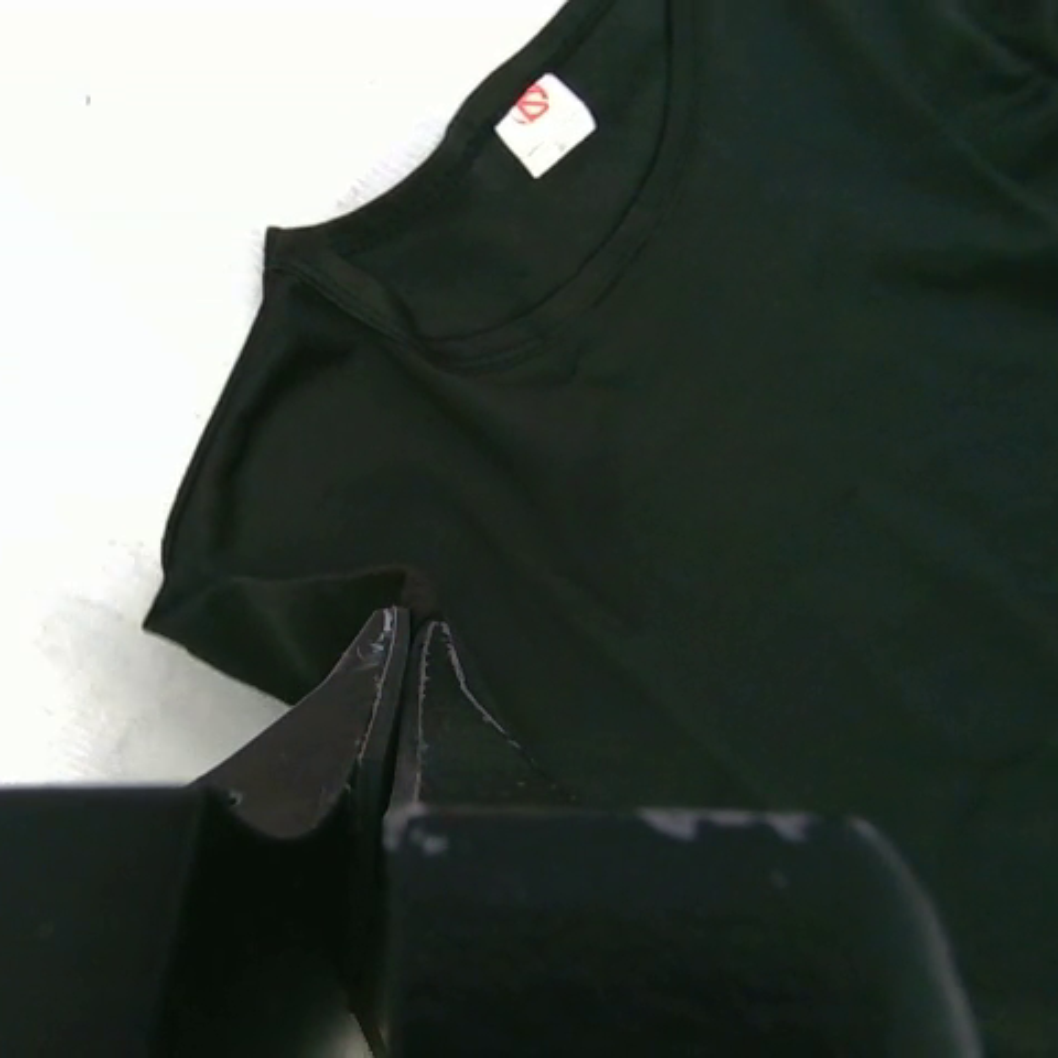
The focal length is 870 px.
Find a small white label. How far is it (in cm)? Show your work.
Position in the image: (541, 126)
Edge pixels: (520, 97), (568, 152)
Span in the image = sqrt((568 - 520)^2 + (152 - 97)^2) = 73 px
Real span: about 2.4 cm
Depth = focal length * real span / span in the image = 870 * 2.4 / 73 = 28.6 cm
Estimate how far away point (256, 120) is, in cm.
27.5
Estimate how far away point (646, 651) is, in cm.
30.4
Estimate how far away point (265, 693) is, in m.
0.272
